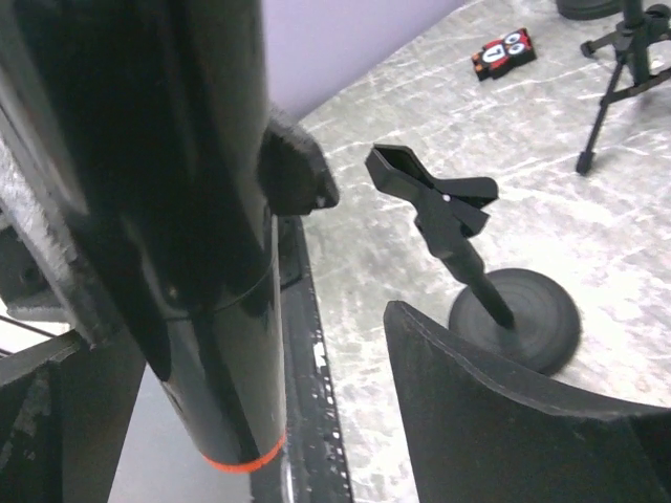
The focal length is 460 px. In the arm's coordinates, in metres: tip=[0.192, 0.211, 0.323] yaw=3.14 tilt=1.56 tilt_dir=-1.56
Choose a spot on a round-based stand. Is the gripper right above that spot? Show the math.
Round-based stand: pixel (540, 343)
Where the gripper would land: (267, 306)
Offset right in the picture ≈ 0.050 m
Offset up in the picture ≈ 0.099 m, ignoring height (the point only appears below the landing spot because of the viewpoint)
Picture right, in the arm's axes = (cos(yaw), sin(yaw)) = (cos(3.14), sin(3.14)) = (-1.000, 0.002)
Picture up, in the arm's axes = (-sin(yaw), cos(yaw)) = (-0.002, -1.000)
Move = offset right × picture right + offset up × picture up = 0.050 × (-1.000, 0.002) + 0.099 × (-0.002, -1.000) = (-0.050, -0.099) m
Target = tip + move = (0.192, 0.211) + (-0.050, -0.099) = (0.142, 0.112) m
Length of the move = √((-0.050)² + (-0.099)²) = 0.111 m
Lined up (within 0.02 m)? 0.111 ≥ 0.02, so no
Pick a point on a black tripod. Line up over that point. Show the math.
Black tripod: pixel (642, 30)
Where the gripper would land: (267, 306)
Offset right in the picture ≈ 0.221 m
Offset up in the picture ≈ 0.312 m
Picture right, in the arm's axes = (cos(yaw), sin(yaw)) = (cos(3.14), sin(3.14)) = (-1.000, 0.002)
Picture up, in the arm's axes = (-sin(yaw), cos(yaw)) = (-0.002, -1.000)
Move = offset right × picture right + offset up × picture up = 0.221 × (-1.000, 0.002) + 0.312 × (-0.002, -1.000) = (-0.222, -0.312) m
Target = tip + move = (0.192, 0.211) + (-0.222, -0.312) = (-0.030, -0.101) m
Length of the move = √((-0.222)² + (-0.312)²) = 0.383 m
Lined up to begin with (within 0.02 m)? 0.383 ≥ 0.02, so no
